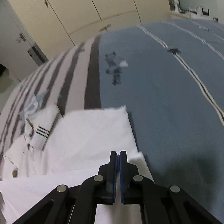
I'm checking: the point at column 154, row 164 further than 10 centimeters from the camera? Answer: Yep
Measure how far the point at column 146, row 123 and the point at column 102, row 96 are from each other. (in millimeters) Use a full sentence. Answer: From the point at column 146, row 123 to the point at column 102, row 96 it is 126 millimeters.
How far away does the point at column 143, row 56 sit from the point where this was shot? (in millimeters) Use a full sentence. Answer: The point at column 143, row 56 sits 324 millimeters from the camera.
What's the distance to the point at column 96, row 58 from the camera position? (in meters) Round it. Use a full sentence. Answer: From the viewpoint of this photo, the point at column 96, row 58 is 0.41 meters away.
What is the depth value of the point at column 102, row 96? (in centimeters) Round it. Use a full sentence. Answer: From the viewpoint of this photo, the point at column 102, row 96 is 28 centimeters away.
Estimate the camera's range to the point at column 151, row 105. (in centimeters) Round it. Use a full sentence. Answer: The camera sees the point at column 151, row 105 at a depth of 22 centimeters.
